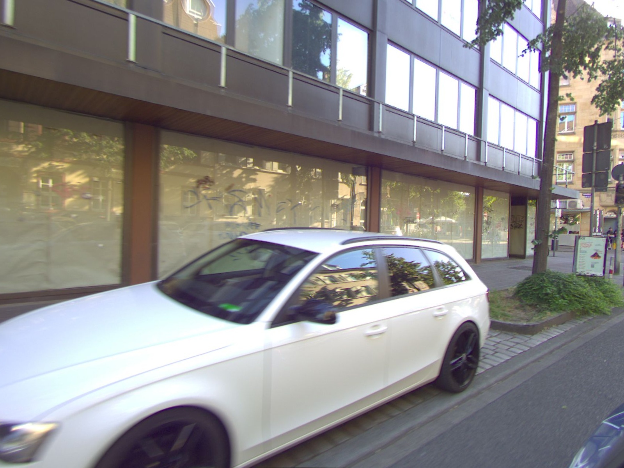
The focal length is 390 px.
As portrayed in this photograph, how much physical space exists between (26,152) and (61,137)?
0.50 m

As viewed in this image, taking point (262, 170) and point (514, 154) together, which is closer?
point (262, 170)

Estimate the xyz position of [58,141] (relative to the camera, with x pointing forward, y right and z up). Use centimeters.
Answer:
(565, -377, 132)

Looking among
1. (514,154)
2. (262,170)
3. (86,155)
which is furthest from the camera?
(514,154)

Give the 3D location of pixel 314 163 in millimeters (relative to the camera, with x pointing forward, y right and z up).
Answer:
(9026, 62, 1581)

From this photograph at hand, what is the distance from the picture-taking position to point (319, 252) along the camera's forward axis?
8.84ft

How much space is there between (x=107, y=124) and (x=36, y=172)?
48.7 inches

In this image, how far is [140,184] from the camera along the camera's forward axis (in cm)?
639

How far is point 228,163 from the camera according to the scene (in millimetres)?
7539

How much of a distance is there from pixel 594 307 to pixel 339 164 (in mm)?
5838

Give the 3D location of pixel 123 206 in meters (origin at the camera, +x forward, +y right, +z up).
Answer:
(6.27, -3.09, 0.43)

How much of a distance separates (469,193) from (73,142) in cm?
1234

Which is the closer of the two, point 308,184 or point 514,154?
point 308,184

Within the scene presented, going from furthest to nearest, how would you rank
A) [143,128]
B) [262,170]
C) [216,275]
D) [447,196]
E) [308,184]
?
[447,196] > [308,184] > [262,170] > [143,128] > [216,275]

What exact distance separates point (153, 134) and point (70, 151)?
1.29 meters

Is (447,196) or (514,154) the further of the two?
(514,154)

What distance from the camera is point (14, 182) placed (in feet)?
17.5

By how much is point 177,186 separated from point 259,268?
3.83 metres

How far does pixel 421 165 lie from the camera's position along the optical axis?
1041 cm

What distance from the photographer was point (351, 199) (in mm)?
9862

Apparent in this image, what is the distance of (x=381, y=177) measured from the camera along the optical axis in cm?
1058

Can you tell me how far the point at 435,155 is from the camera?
983 cm

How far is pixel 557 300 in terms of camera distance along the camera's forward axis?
272 inches
